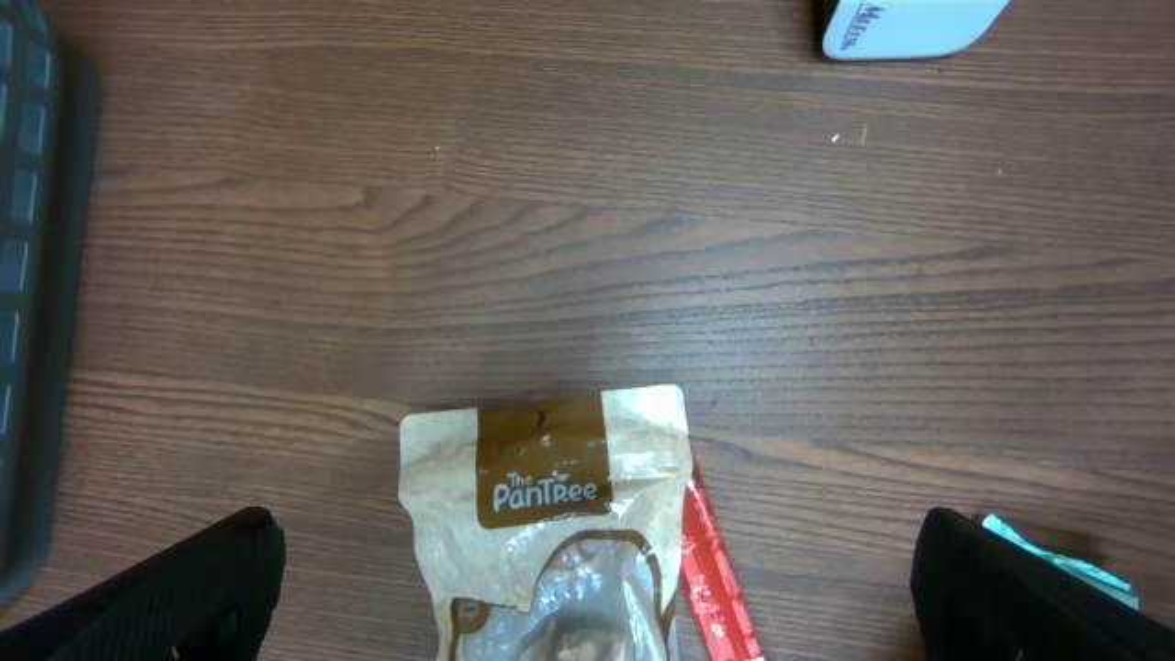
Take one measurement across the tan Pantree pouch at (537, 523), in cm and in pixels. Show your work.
Physical size ~ 14.1 cm
Edge pixels: (414, 523), (680, 523)
Apparent size = 680 - 414 = 266 px
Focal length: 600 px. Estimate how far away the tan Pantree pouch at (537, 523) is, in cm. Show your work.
Depth = focal length * physical size / apparent size = 600 * 14.1 / 266 = 31.8 cm
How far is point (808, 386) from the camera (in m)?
0.334
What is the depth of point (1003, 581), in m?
0.073
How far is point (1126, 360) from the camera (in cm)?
33.0
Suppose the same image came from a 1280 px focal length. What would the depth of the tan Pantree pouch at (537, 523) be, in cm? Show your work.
Depth = focal length * physical size / apparent size = 1280 * 14.1 / 266 = 67.8 cm
